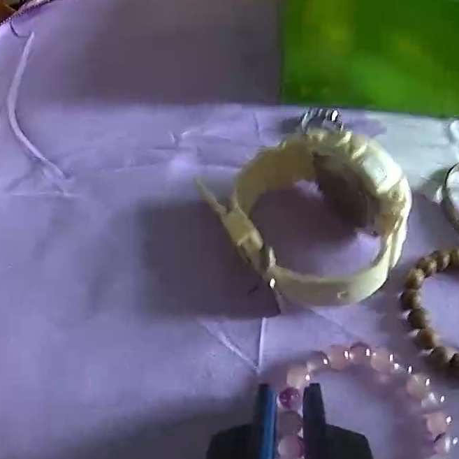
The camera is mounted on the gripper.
Prompt: If the cream watch at (x=362, y=182) is the target, which direction of camera turn would worsen the aim, left or right?
1. right
2. left
Response: 2

Prompt: To centre the green box at (x=400, y=18), which direction would be productive to pan, left or right?
1. right
2. left
Response: 1

